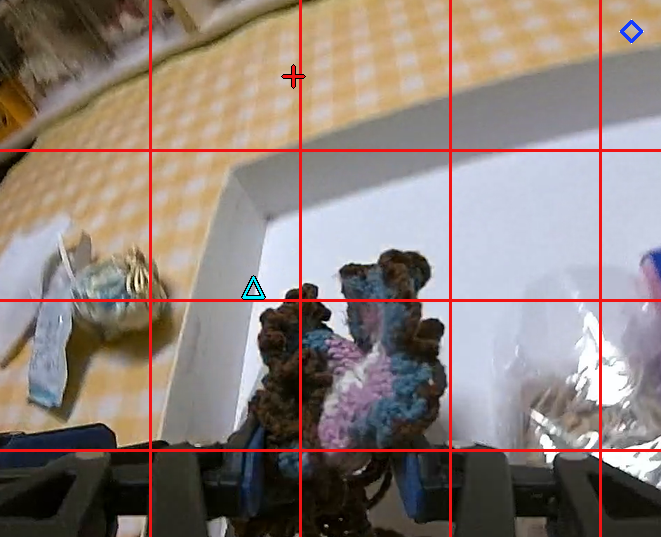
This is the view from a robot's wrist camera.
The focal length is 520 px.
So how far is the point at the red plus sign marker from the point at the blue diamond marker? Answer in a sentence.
The distance is about 31.2 centimetres.
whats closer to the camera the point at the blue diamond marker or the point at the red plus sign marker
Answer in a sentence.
That's the point at the blue diamond marker.
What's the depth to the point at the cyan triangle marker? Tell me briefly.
Roughly 33.4 centimetres from the viewpoint.
